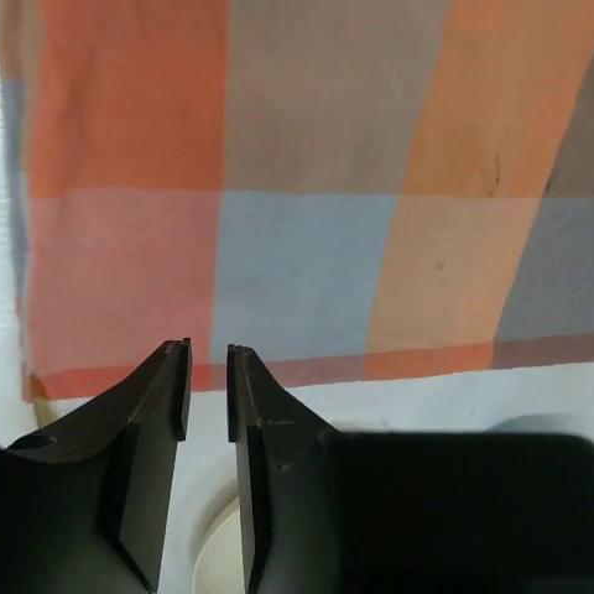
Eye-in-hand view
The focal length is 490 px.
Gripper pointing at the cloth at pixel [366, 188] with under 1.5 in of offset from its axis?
nope

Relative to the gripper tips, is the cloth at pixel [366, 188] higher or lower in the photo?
higher

